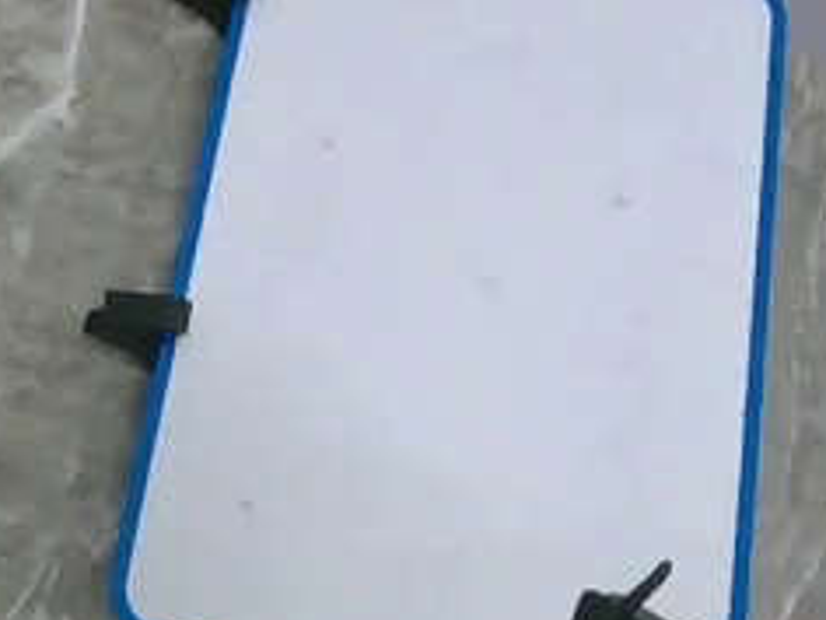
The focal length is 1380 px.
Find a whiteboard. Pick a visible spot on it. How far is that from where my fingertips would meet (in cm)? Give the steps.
Where the fingertips would meet: pixel (171, 617), depth ≈ 14.9 cm
Whiteboard: pixel (453, 401), depth ≈ 48.1 cm
Forward = object depth - fingertip depth = 48.1 - 14.9 = 33.2 cm
Right of the fingertips ≈ 8.6 cm
Down from the fingertips ≈ -3.6 cm
Total distance = √(forward² + right² + down²) = √(33.2² + 8.6² + (-3.6)²) = 34.5 cm
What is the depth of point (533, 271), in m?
0.494
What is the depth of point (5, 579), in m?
0.471
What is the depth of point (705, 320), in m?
0.484
